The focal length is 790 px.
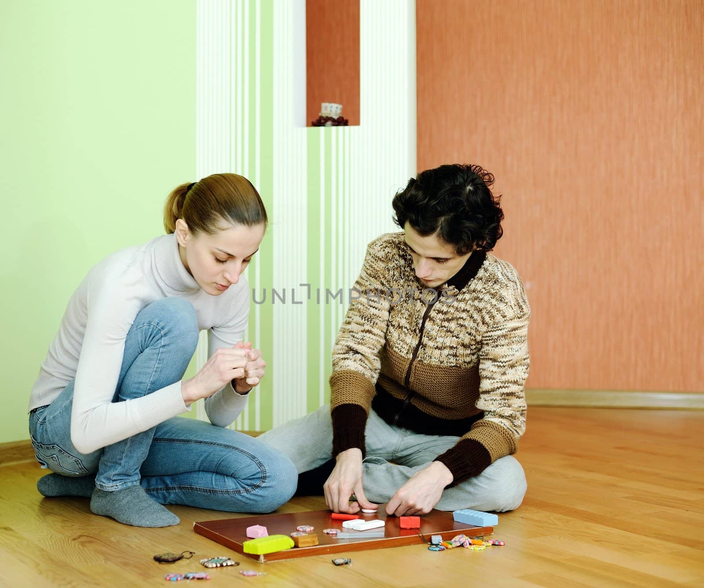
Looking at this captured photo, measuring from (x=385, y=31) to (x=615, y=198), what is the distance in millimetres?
1546

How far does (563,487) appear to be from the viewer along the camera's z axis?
2.03 m

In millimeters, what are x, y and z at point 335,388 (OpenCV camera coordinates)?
(-36, 210, 1763)

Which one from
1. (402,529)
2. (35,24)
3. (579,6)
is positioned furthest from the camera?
(579,6)

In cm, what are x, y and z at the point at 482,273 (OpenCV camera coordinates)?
(29, -5, 178)

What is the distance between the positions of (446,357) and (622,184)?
2266 millimetres

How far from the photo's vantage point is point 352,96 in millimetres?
3779

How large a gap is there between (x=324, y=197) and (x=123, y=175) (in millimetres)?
666

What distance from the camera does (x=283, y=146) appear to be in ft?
8.95

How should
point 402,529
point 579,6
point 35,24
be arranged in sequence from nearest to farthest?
point 402,529
point 35,24
point 579,6

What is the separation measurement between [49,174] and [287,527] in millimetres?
1443

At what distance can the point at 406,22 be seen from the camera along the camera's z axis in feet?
8.88

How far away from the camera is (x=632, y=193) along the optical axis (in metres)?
3.67

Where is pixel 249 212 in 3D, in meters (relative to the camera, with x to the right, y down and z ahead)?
(-0.20, -0.16, 1.53)

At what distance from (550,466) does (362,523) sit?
1.02 metres

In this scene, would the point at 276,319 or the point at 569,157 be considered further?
the point at 569,157

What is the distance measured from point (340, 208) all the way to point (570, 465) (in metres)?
1.11

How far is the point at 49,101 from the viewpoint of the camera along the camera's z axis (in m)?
2.38

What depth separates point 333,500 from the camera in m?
1.55

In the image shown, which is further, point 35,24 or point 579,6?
point 579,6

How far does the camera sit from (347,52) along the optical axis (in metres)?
3.78

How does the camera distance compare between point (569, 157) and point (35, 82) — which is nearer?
point (35, 82)

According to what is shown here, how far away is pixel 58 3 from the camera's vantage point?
2.40 m
